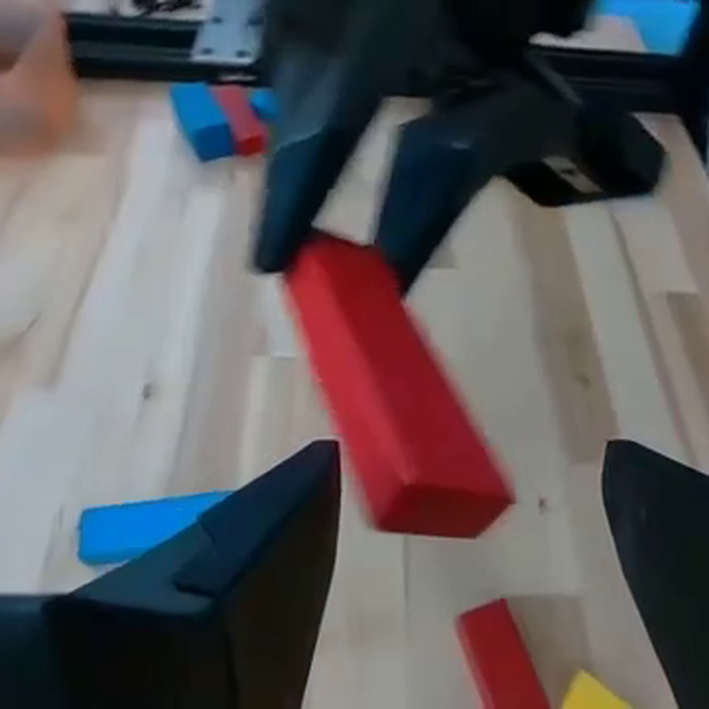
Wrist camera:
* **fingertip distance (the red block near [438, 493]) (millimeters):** 8
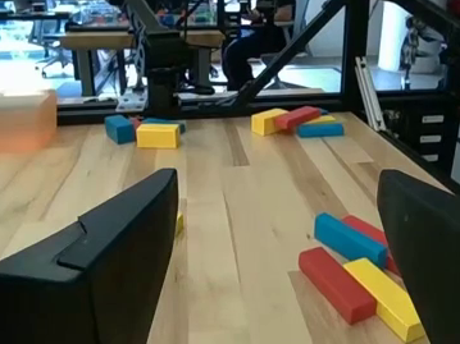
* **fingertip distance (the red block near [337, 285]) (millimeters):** 251
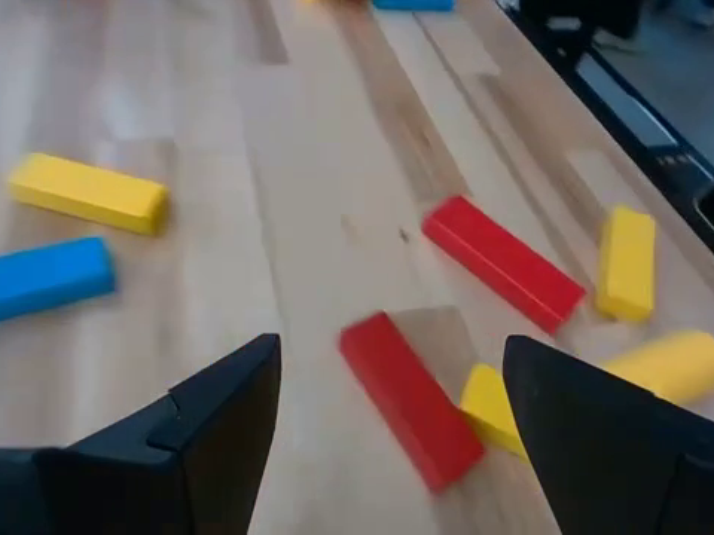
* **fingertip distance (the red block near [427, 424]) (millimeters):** 97
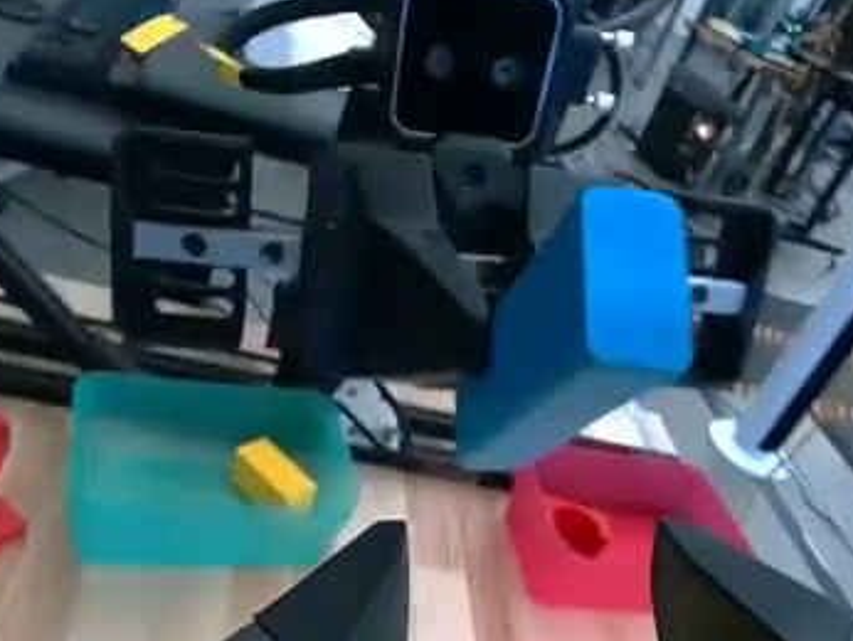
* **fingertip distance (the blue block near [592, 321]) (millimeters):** 38
